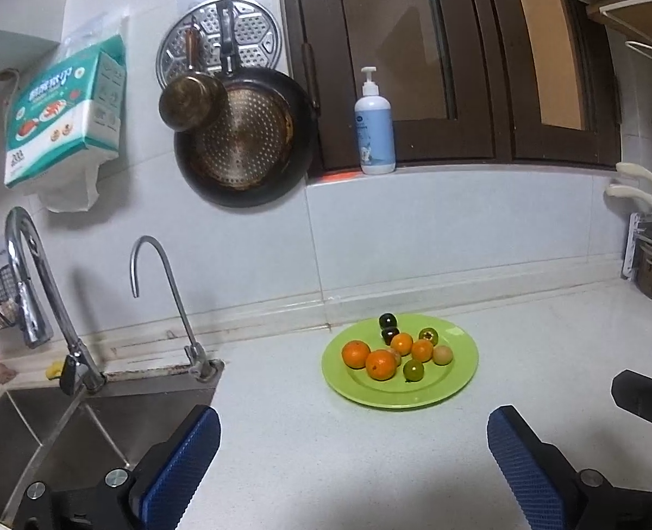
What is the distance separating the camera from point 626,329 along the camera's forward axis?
0.393m

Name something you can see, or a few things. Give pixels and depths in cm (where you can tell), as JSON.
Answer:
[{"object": "green plate", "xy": [452, 380], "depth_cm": 37.2}, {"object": "pan", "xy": [244, 141], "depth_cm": 45.1}, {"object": "soap bottle", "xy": [375, 124], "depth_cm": 49.4}, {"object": "steel sink", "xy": [52, 435]}]

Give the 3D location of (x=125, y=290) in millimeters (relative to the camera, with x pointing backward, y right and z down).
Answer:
(-562, -390, 35)

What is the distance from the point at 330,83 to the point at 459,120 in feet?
0.795

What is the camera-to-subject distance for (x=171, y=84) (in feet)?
1.219

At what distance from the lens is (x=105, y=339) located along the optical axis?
1.923 ft

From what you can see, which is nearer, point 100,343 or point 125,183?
point 125,183

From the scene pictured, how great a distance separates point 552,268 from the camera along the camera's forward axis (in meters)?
0.561

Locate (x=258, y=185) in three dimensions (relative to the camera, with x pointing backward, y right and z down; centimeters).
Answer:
(-48.3, -10.0, -12.0)

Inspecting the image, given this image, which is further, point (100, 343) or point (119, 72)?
point (100, 343)

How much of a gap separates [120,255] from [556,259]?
85.0 cm

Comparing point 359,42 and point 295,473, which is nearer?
point 295,473

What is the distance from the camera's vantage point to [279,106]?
1.423 ft

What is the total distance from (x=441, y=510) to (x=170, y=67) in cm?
68.7

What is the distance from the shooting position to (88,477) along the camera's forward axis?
0.317 meters

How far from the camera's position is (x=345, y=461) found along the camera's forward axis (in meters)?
0.300

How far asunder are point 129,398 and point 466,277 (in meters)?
0.649

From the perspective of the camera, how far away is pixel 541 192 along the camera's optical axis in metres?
0.523
